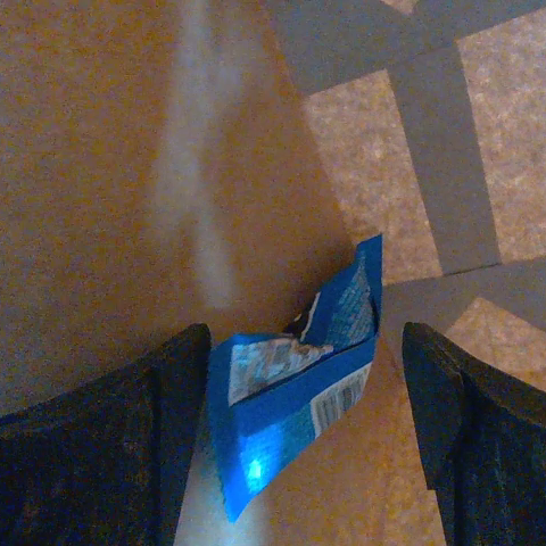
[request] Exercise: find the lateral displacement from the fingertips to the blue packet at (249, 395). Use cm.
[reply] 1.8 cm left
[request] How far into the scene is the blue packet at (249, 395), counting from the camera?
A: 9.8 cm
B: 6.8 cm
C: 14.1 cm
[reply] C
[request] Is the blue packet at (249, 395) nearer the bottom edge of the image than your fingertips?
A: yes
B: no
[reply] A
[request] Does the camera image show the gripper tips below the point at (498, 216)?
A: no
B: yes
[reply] B
